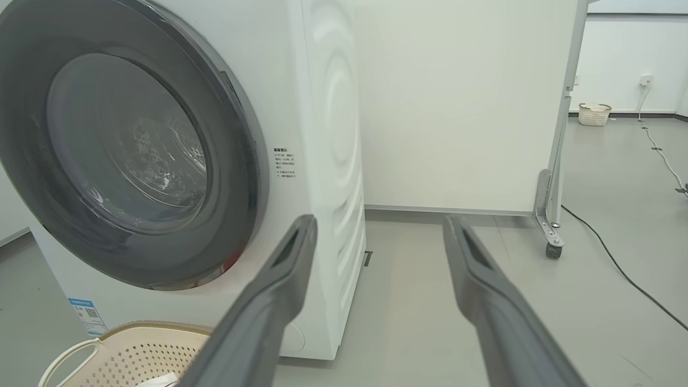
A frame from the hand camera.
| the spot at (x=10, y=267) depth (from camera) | 46.8 inches. |
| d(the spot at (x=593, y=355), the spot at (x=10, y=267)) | 72.6 inches. |
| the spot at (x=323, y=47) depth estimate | 20.6 inches. |
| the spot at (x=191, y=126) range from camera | 20.6 inches. |
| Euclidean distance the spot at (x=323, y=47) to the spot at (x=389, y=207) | 29.1 inches. |
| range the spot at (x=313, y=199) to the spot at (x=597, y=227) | 44.2 inches. |
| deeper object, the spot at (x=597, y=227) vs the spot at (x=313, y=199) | The spot at (x=597, y=227). |
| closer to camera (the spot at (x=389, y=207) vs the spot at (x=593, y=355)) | The spot at (x=593, y=355). |
